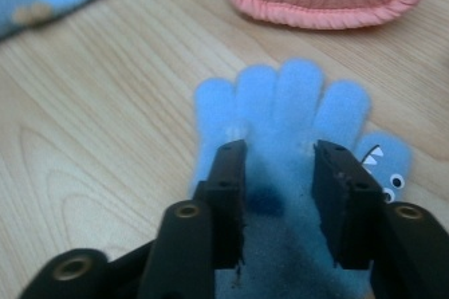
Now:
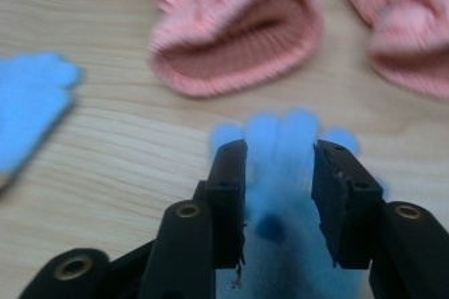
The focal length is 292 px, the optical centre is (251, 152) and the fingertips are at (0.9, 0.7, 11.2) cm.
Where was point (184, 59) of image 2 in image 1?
out of view
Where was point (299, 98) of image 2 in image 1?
[353, 66]
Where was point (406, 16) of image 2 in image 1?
out of view
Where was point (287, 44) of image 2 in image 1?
out of view
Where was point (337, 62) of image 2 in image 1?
[427, 48]
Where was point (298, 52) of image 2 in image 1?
[380, 13]
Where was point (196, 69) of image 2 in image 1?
out of view
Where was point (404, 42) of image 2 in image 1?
out of view
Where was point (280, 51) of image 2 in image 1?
[360, 2]
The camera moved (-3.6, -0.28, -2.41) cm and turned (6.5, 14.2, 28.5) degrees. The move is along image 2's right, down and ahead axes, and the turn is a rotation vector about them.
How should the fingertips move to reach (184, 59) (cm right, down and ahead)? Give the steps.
Same point in image 1: out of view, so can't triangulate
Depth by eye: about 15.7 cm
Right of the camera = (x - centre x) * depth / focal length = (184 - 251) * 15.7 / 292 = -3.6 cm
Down from the camera = (y - centre y) * depth / focal length = (59 - 152) * 15.7 / 292 = -5.0 cm
Offset = (right, down, depth) - fingertips = (-3.6, -5.0, 15.7) - (0.9, 0.7, 11.2) = (-4.5, -5.7, 4.5) cm
Between the fingers? no
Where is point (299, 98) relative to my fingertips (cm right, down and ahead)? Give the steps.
Same point in image 1: (353, 66)
Lens distortion: small
With the camera's turn undone = (353, 66) rotated by (-6.5, -14.2, -28.5) degrees = (236, 84)
Disparity in x = 236 - 299 = -63 px
Pixels from centre = 236 - 251 = -15 px
Depth = (focal length * move right - pixels from centre * move ahead) / disparity = (292 * (-3.6) - (-15) * (-2.41)) / (-63) = (-1051.2 - 36.15) / (-63) = -1087.35 / (-63) = 17.3 cm
Right of the camera = (x - centre x) * depth / focal length = (299 - 251) * 17.3 / 292 = 2.8 cm
Down from the camera = (y - centre y) * depth / focal length = (98 - 152) * 17.3 / 292 = -3.2 cm
Offset = (right, down, depth) - fingertips = (2.8, -3.2, 17.3) - (0.9, 0.7, 11.2) = (1.9, -3.9, 6.1) cm
Between the fingers? no
